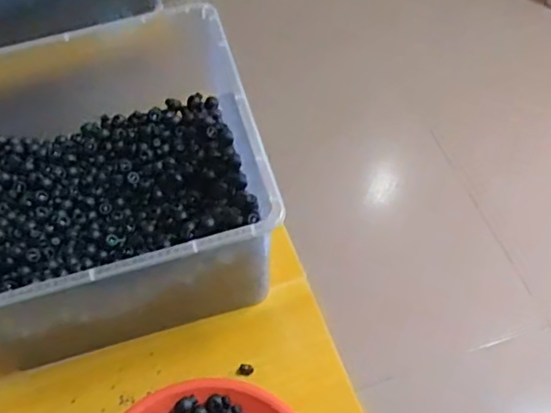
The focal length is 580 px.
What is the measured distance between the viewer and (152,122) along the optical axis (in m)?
0.654

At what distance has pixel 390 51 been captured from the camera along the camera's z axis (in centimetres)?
181.8

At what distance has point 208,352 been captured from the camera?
53.5cm

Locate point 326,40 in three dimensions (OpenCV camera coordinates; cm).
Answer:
(15.8, -47.5, 178.4)

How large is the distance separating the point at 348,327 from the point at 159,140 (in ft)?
2.951

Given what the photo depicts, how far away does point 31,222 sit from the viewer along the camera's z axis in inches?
23.25

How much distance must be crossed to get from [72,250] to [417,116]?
4.968ft

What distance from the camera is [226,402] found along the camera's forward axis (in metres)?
0.473

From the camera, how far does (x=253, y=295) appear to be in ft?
1.782

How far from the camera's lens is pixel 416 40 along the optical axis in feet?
5.922

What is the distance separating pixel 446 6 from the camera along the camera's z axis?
1741 millimetres

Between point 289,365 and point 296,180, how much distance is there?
4.618ft

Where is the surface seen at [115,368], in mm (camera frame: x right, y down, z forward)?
(-148, 154, 534)

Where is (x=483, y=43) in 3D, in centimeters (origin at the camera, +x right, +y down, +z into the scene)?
(63.3, -47.7, 178.9)

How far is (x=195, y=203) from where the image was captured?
1.981 feet
